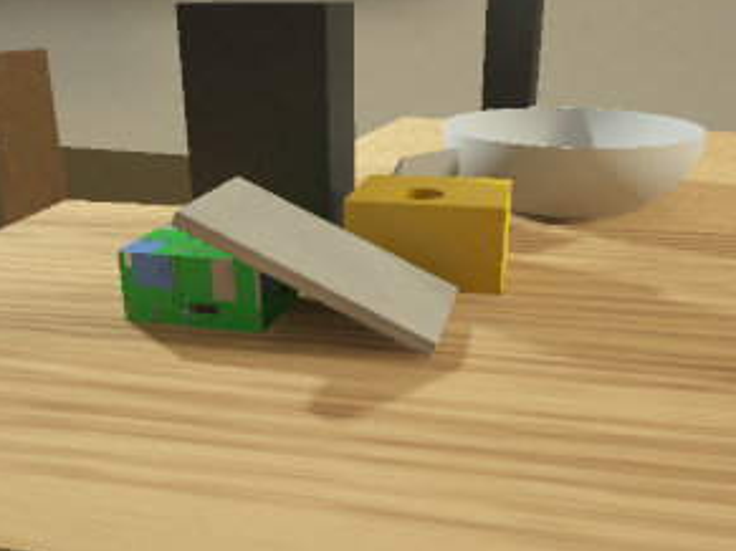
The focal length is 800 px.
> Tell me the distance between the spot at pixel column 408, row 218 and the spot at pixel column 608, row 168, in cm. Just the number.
13.4
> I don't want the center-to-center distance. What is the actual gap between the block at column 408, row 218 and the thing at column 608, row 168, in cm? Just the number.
5.2
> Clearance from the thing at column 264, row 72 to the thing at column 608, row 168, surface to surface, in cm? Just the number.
7.2
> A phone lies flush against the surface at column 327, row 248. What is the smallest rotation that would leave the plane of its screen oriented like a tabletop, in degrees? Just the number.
24
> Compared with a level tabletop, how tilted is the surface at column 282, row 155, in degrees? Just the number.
90
